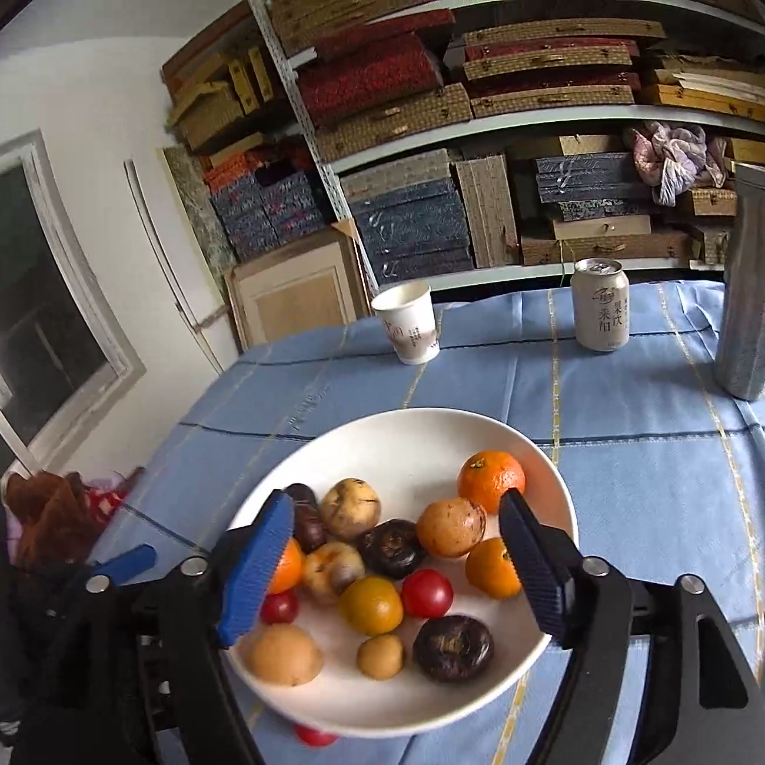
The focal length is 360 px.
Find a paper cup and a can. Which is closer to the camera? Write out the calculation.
Paper cup: at (406, 312), depth ≈ 39.7 cm
Can: at (599, 280), depth ≈ 30.3 cm
Depths: 30.3 < 39.7
Answer: can
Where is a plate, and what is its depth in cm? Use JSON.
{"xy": [412, 455], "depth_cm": 30.5}
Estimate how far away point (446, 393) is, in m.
0.382
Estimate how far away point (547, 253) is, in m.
1.065
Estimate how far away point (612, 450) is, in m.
0.252
